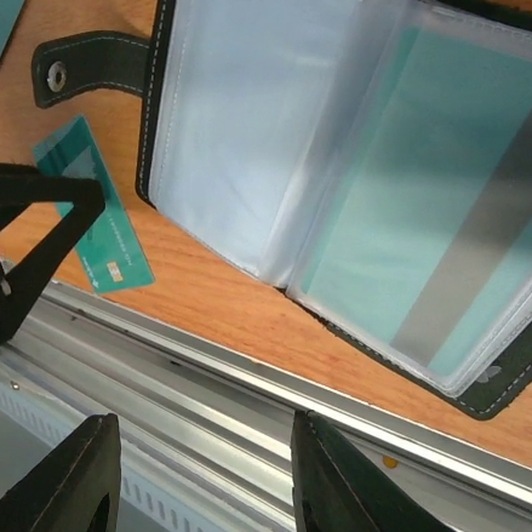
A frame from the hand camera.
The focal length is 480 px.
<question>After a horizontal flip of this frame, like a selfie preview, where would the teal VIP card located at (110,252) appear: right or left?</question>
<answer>Right</answer>
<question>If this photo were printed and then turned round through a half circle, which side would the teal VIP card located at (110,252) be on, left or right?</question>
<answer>Right</answer>
